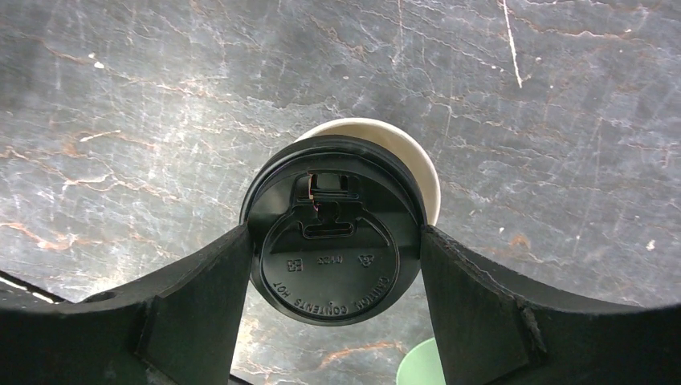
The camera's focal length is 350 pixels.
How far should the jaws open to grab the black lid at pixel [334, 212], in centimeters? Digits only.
7.2

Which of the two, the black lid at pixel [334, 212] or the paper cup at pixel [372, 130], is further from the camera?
paper cup

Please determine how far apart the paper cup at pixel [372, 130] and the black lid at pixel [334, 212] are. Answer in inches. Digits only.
2.0

